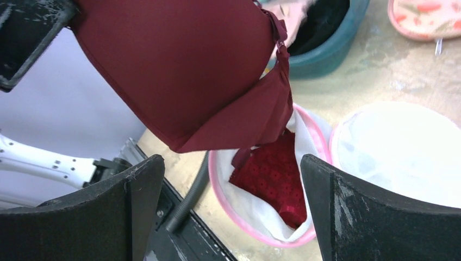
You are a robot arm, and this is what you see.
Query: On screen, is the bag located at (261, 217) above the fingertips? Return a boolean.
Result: false
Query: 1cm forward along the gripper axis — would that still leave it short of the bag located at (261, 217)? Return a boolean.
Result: true
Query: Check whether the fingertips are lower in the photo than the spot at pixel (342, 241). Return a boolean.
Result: false
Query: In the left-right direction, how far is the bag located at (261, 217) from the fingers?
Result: right by 3.5cm
